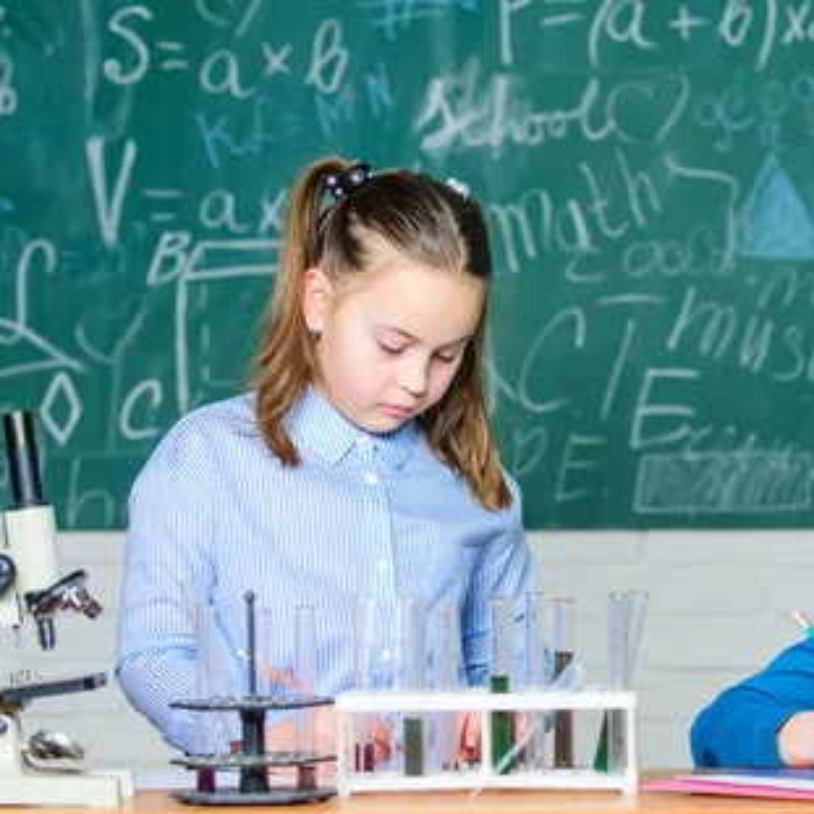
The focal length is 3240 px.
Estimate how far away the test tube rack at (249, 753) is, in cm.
237.3
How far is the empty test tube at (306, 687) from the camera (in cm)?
242.2
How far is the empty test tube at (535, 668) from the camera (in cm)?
248.5
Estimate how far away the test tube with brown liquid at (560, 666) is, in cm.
249.0
